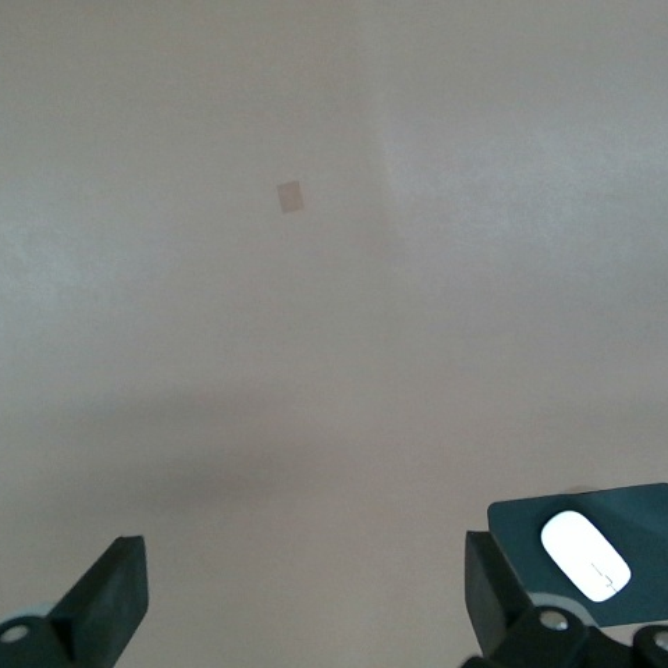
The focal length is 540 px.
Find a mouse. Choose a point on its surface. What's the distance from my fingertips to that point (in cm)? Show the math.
Where the fingertips would meet: at (308, 544), depth: about 16.4 cm
Mouse: at (575, 543), depth: about 58.0 cm
Forward = object depth - fingertip depth = 58.0 - 16.4 = 41.6 cm
Right of the fingertips: about 26.2 cm
Down from the fingertips: about 15.8 cm
Distance = sqrt(forward^2 + right^2 + down^2) = sqrt(41.6^2 + 26.2^2 + 15.8^2) = 51.6 cm
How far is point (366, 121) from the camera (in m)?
0.553
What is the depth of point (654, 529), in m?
0.590
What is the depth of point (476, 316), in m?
0.573
